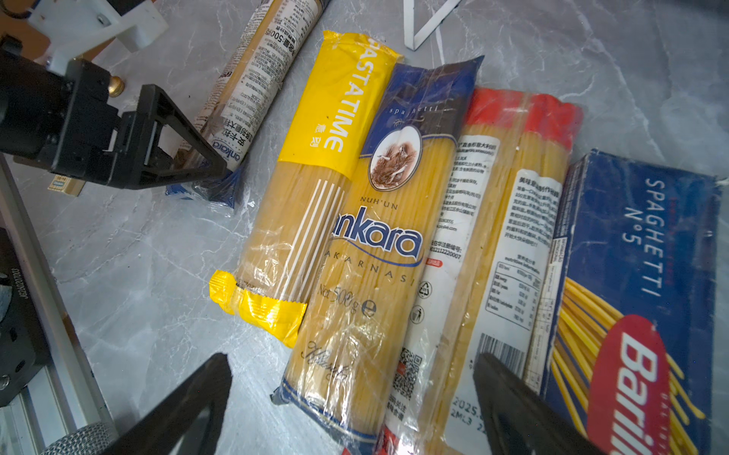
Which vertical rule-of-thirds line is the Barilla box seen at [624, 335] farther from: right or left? left
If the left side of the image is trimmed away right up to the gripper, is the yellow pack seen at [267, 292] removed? yes
